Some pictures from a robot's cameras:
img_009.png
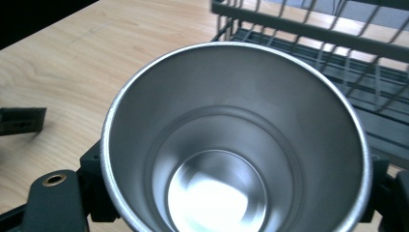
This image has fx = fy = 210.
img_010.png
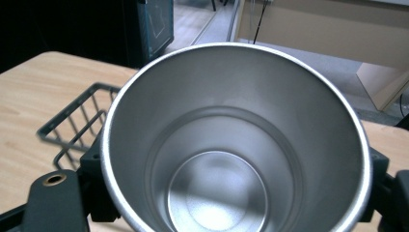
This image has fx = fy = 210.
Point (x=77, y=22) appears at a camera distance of 119.9 centimetres.
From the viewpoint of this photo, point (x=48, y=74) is 43.0 centimetres away.
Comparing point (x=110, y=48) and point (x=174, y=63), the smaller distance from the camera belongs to point (x=174, y=63).
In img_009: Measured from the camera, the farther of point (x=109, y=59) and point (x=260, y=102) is point (x=109, y=59).
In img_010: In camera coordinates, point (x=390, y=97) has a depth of 147.6 centimetres.
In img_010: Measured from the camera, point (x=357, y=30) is 125.1 centimetres away.
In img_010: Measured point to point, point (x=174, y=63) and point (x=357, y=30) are 158.0 centimetres apart.
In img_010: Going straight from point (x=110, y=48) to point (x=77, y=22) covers 21.5 centimetres.
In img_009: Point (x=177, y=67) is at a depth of 7.7 centimetres.
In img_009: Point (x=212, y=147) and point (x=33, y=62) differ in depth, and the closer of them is point (x=212, y=147).
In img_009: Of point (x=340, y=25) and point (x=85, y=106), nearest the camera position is point (x=85, y=106).
